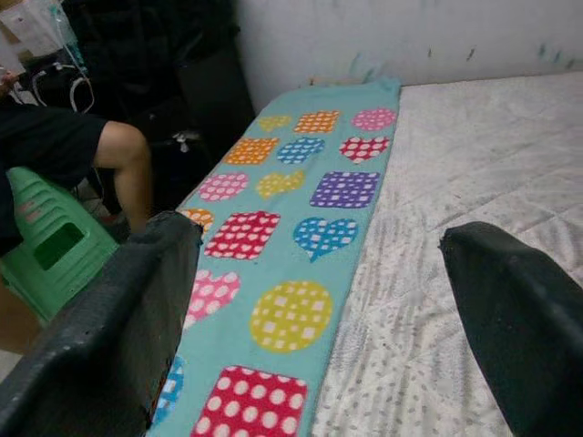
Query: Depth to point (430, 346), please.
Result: About 48.0 cm.
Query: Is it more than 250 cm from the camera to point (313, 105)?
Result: No.
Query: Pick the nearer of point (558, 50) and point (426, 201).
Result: Point (426, 201).
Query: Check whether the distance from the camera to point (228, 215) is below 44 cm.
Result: No.
